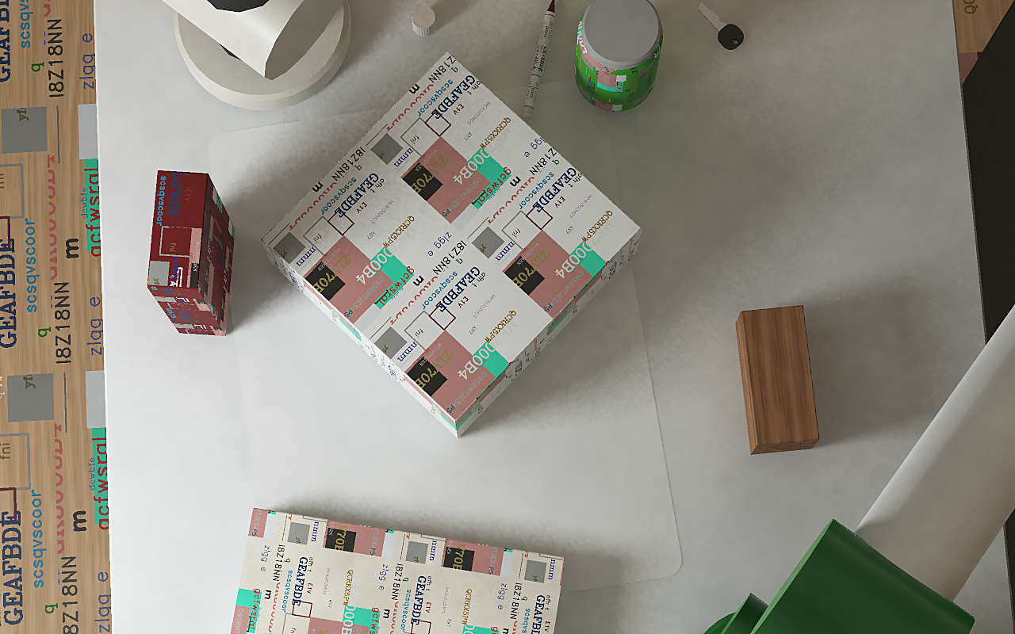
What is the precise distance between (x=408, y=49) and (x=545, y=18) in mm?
113

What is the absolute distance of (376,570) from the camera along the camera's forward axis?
6.331ft

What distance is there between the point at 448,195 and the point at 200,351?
0.239 meters

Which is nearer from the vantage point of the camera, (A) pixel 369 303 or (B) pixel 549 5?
(A) pixel 369 303

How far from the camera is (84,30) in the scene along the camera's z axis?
282.8cm

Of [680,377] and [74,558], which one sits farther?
[74,558]

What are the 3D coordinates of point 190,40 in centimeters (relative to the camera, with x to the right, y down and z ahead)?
(-25.1, -22.0, 201.2)

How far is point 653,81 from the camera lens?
201.2 cm

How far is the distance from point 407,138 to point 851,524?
1.496 feet

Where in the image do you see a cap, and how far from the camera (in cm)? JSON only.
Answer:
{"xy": [423, 21], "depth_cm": 202.7}

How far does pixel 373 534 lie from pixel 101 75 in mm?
438

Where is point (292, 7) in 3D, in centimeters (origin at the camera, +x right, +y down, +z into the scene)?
(-15.9, -22.8, 186.8)

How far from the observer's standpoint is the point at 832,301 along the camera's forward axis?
200.5 cm

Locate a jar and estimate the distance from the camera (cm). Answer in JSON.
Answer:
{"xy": [618, 53], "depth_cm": 191.2}

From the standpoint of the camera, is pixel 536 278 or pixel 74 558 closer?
pixel 536 278

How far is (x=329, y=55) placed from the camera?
200.9cm

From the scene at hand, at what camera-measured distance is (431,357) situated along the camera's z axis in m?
1.912

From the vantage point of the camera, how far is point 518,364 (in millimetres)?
1947

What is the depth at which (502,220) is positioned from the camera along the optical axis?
1932mm
